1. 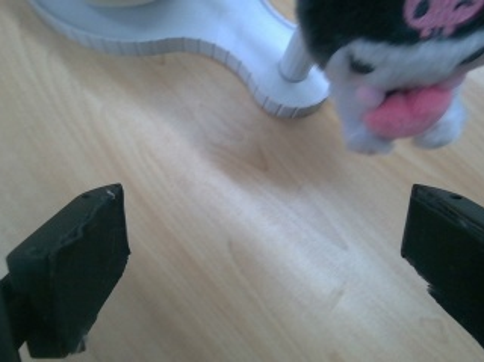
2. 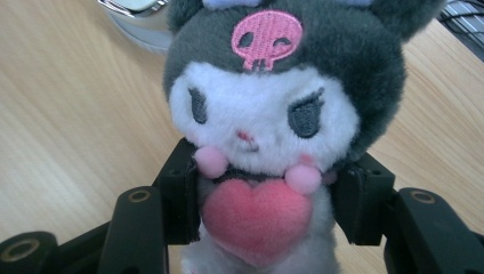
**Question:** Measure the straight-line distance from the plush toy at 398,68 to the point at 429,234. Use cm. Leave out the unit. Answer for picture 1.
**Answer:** 5.7

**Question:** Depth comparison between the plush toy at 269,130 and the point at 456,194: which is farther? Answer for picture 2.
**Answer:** point at 456,194

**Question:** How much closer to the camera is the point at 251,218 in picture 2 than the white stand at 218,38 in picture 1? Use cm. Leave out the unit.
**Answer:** 15.2

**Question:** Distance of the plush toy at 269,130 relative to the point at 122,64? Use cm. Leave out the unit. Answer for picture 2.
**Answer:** 24.2

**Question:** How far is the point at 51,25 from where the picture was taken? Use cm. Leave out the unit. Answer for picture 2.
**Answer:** 25.9

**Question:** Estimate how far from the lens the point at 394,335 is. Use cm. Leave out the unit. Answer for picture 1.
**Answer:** 20.6

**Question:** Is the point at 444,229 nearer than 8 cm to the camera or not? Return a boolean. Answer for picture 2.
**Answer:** true

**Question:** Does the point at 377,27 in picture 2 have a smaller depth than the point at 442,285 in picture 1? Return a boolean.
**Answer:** true

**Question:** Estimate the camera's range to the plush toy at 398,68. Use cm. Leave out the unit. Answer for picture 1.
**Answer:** 11.0

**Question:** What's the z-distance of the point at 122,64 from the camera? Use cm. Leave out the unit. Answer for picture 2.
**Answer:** 25.6

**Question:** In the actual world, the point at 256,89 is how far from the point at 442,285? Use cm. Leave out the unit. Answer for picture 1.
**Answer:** 16.6

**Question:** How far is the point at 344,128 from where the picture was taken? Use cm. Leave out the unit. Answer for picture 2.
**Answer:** 6.5

